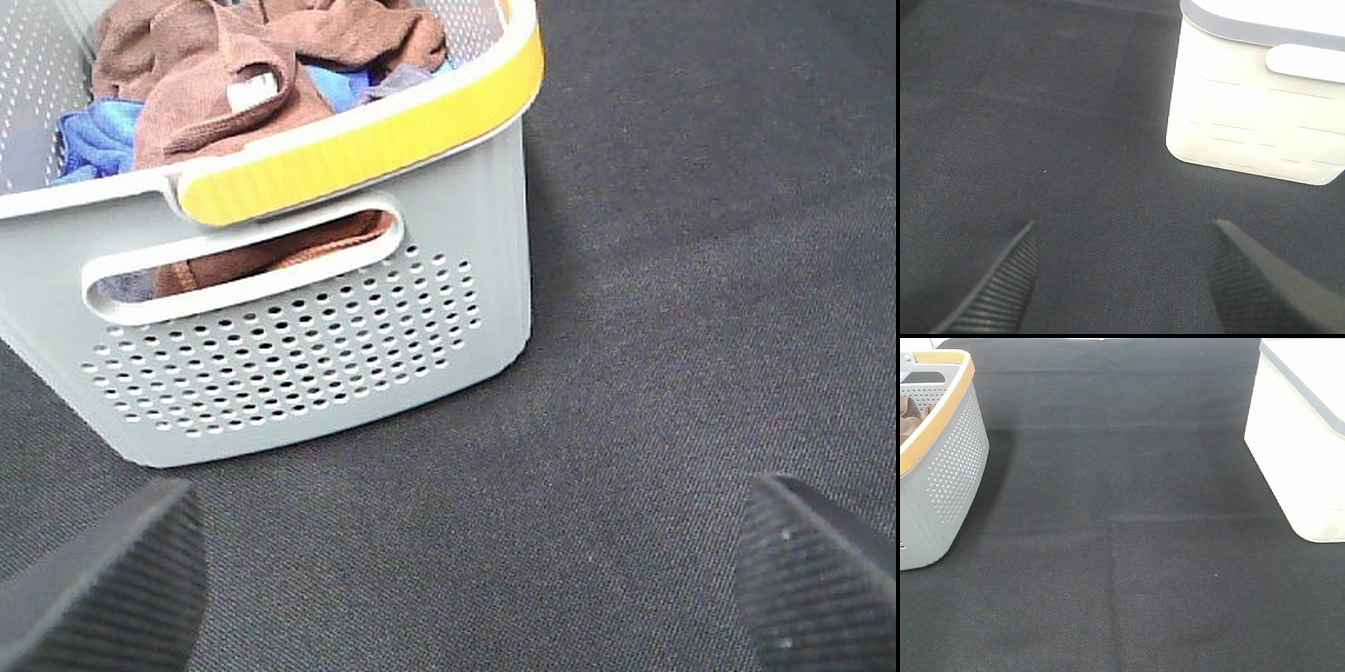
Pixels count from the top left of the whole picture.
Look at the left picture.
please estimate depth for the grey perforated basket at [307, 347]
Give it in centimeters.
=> I'd estimate 36.8 centimetres.
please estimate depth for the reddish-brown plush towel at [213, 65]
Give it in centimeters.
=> I'd estimate 49.4 centimetres.
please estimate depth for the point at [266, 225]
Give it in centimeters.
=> I'd estimate 30.2 centimetres.
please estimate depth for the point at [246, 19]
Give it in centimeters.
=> I'd estimate 55.6 centimetres.
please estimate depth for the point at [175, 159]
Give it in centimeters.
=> I'd estimate 44.1 centimetres.
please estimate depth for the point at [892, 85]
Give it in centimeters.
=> I'd estimate 53.6 centimetres.
